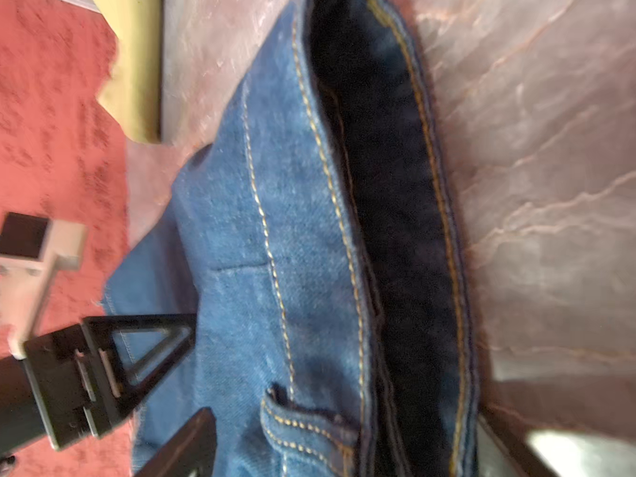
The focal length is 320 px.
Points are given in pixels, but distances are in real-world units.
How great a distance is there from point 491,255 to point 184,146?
0.294m

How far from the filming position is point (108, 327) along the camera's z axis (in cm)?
20.8

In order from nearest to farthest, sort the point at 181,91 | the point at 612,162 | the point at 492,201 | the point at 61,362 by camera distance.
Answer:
the point at 612,162
the point at 492,201
the point at 61,362
the point at 181,91

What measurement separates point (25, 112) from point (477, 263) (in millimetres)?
701

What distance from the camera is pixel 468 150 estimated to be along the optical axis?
0.302 feet

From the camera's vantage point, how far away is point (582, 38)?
0.229 feet

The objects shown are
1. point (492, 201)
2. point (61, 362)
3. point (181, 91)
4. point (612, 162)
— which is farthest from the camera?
point (181, 91)

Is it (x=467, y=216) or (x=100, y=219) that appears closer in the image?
(x=467, y=216)

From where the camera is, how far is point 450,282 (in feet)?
0.305

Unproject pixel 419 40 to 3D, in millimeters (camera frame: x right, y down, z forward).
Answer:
(34, -61, 104)

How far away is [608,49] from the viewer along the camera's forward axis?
0.217ft

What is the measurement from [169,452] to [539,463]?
85mm

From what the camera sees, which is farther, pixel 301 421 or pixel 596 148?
pixel 301 421

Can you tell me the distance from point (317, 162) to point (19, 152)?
654 mm

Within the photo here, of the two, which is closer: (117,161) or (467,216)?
(467,216)

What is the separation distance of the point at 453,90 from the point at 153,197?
16.22 inches

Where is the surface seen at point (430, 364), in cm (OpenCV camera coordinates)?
(3.6, 3.7, 9.7)

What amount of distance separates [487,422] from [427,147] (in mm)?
75

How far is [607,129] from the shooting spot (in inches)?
2.63

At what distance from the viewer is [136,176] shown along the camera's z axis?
0.507m

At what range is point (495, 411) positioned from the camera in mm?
88

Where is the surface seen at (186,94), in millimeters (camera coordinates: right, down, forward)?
(-116, -120, 296)

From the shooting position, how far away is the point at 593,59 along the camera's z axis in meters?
0.068
